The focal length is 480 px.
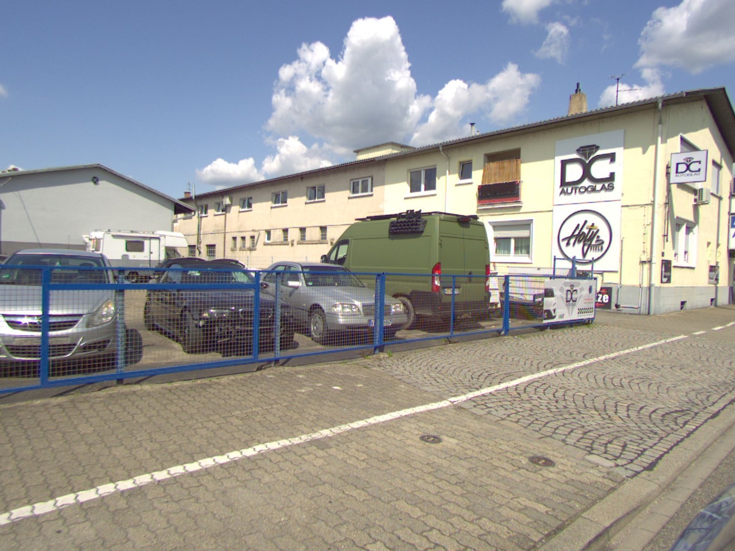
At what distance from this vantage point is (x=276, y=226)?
34.2 meters

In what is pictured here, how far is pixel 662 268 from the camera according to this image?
17.6 meters

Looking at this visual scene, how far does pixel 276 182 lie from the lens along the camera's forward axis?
113 ft

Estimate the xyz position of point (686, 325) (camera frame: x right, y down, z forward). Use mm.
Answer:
(8932, 1355, 14371)

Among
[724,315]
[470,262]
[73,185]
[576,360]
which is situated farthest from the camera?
[73,185]

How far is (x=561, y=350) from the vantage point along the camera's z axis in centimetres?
892

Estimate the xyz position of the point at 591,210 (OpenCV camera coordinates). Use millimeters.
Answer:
(8518, -2406, 19183)

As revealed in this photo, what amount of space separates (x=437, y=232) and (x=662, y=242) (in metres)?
11.3

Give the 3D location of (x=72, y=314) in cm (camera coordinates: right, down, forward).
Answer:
(-342, 44, 533)

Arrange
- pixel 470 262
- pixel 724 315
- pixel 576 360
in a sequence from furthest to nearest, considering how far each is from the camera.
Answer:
pixel 724 315
pixel 470 262
pixel 576 360

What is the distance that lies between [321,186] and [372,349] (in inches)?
998

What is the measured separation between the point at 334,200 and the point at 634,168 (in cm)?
1654

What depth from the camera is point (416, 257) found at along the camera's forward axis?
419 inches

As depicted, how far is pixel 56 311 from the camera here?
5231 mm

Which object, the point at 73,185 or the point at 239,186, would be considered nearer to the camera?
the point at 73,185

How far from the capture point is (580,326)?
1265 cm

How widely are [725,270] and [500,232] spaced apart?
11.1 m

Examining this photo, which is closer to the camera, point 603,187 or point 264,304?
point 264,304

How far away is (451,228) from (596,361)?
3.92 m

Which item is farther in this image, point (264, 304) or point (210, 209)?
point (210, 209)

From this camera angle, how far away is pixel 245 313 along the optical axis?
264 inches

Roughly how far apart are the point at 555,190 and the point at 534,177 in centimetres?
106

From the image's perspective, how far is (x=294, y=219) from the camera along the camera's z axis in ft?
107
